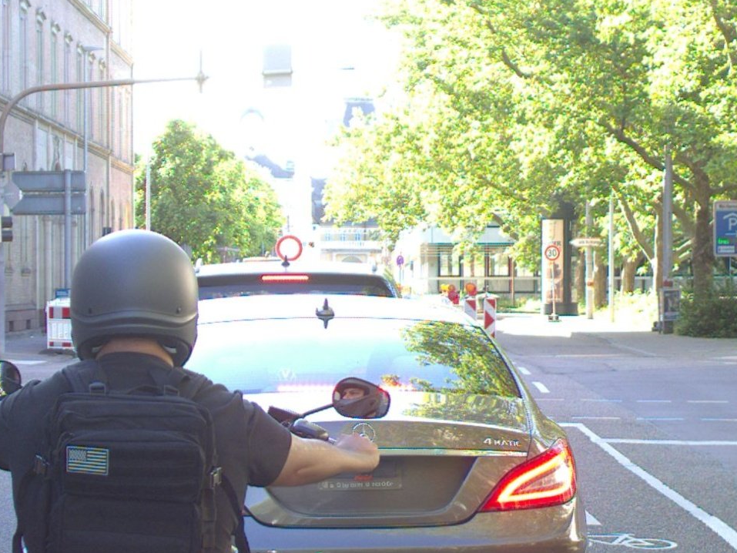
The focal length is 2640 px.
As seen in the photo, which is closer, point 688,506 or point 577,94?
point 688,506

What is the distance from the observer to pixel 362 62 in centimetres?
5173

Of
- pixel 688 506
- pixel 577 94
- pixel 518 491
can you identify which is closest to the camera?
pixel 518 491

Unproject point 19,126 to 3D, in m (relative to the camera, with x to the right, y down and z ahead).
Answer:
(-8.43, -3.60, 63.90)

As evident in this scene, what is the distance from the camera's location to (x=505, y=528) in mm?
9268

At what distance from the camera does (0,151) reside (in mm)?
60826

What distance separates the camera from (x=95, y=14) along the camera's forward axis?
7972 centimetres

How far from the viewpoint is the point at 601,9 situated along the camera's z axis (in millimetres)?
70086

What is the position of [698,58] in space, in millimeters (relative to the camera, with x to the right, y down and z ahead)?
(7264, -4783, 58217)

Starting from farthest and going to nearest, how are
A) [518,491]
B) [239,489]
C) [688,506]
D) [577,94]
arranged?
[577,94], [688,506], [518,491], [239,489]

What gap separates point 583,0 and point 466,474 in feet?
201

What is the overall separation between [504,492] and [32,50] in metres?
58.5

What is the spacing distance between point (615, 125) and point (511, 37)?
6104 millimetres

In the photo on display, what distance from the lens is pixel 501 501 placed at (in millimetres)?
9231

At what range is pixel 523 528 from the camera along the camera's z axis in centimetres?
921

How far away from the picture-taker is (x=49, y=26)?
70.0 metres

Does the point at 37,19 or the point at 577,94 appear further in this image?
the point at 577,94

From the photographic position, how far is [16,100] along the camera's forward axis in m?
63.0

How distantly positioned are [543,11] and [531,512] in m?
66.9

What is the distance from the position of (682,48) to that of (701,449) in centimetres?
3442

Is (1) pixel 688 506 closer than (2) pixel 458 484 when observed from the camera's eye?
No

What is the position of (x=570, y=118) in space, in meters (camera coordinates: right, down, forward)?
(5.75, -4.49, 75.37)

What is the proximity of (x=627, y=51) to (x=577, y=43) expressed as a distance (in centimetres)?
146
